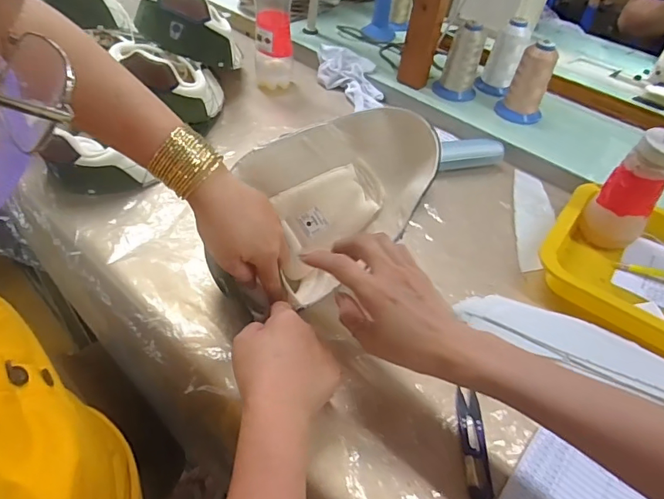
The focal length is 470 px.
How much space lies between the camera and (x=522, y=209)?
2.033ft

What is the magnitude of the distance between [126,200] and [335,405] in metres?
0.37

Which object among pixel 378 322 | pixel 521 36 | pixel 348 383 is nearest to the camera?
pixel 378 322

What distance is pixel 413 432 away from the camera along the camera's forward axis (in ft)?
1.35

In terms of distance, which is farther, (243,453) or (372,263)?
(372,263)

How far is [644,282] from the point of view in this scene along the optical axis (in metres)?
0.54

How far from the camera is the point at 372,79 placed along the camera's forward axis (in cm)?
78.1

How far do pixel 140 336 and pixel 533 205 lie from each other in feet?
1.66

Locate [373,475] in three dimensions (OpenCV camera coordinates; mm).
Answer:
(33, 180, 381)

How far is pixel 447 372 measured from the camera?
1.165ft

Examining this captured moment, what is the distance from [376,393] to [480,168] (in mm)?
401

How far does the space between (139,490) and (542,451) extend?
1.167ft

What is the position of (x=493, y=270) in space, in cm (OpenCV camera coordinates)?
(18.3, 2.3, 54.7)

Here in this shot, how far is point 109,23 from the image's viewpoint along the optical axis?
64.8cm

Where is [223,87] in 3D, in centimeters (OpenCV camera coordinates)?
(-18.2, -27.2, 77.6)

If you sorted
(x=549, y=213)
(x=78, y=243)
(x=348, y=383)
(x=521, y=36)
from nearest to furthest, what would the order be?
1. (x=348, y=383)
2. (x=78, y=243)
3. (x=549, y=213)
4. (x=521, y=36)

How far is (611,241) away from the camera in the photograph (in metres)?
0.57

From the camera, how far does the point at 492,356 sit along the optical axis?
343 mm

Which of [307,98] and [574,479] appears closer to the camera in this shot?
[574,479]

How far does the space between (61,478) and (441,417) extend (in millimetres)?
302

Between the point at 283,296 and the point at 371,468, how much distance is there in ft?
0.56

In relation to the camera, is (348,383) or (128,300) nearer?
(348,383)

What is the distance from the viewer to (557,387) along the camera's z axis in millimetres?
314
